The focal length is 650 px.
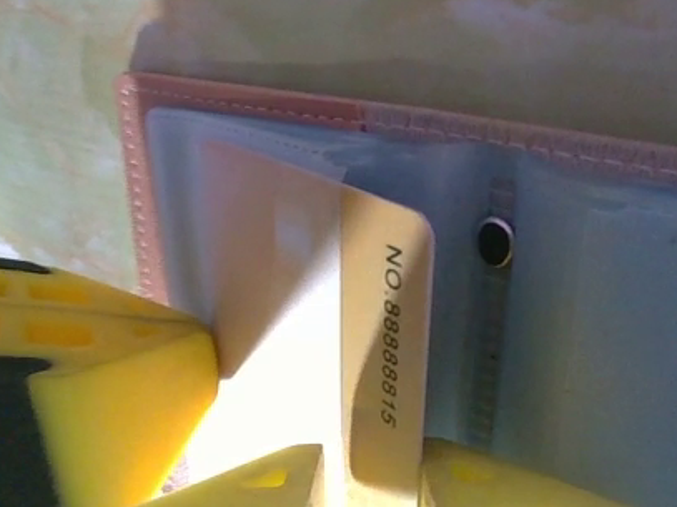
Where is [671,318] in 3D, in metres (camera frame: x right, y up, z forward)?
(0.039, -0.008, 0.075)

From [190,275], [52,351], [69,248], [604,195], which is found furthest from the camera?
[69,248]

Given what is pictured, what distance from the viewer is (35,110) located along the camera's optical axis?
147 mm

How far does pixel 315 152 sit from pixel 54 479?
5.9 centimetres

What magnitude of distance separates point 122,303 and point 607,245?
8.6cm

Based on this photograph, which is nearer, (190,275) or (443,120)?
(443,120)

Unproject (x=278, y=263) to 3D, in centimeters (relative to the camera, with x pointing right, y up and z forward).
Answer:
(-0.9, -0.1, 10.0)

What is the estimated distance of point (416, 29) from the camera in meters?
0.088

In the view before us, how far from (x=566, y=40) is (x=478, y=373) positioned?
4.8cm

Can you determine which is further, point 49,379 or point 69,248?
point 69,248

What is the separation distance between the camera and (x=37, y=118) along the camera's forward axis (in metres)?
0.147

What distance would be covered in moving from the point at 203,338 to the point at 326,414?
0.030m

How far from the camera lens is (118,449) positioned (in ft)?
0.330

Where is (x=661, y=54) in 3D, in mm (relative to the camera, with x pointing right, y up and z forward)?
(37, 23, 72)

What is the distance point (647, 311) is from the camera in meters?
0.076

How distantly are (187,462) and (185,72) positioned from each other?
3.44 inches

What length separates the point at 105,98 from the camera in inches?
5.16

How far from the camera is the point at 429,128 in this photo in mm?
92

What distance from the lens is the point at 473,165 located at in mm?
85

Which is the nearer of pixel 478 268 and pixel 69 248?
pixel 478 268

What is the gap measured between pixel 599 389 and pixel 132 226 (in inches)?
3.96

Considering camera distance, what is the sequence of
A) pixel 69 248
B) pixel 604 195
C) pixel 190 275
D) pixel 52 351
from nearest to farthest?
pixel 604 195, pixel 52 351, pixel 190 275, pixel 69 248

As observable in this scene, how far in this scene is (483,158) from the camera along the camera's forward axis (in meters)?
0.086
